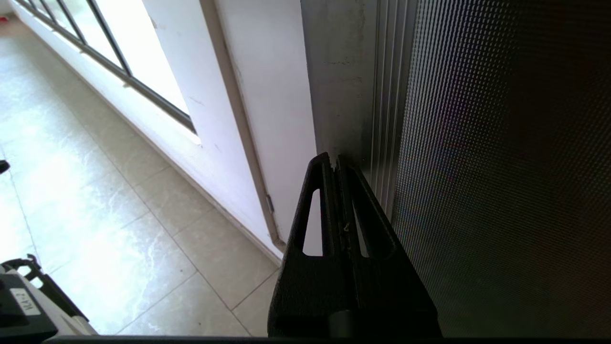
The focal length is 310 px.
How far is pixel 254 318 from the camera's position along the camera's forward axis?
133.2 cm

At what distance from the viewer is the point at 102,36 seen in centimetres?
201.2

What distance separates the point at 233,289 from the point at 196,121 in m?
0.782

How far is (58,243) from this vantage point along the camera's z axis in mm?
1767

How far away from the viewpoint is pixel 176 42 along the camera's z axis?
0.965 meters

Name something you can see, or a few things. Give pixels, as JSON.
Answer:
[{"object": "dark ribbed glass", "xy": [501, 167]}]

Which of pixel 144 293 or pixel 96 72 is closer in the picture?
pixel 144 293

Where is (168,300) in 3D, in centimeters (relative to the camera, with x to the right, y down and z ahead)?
(-64.8, 59.9, 143.7)

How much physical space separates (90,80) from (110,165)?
125.0cm

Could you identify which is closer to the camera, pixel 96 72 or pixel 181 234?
pixel 181 234

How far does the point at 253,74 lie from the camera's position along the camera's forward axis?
0.794 metres

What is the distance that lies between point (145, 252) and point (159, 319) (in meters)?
0.413

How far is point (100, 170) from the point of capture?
220.5 cm

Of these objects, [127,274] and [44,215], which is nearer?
[127,274]

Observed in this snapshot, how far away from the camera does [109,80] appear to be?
2233 millimetres

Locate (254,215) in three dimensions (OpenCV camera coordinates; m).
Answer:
(-0.231, 0.189, 1.361)

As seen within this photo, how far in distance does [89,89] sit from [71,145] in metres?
1.014

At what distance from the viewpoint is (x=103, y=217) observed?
1876mm
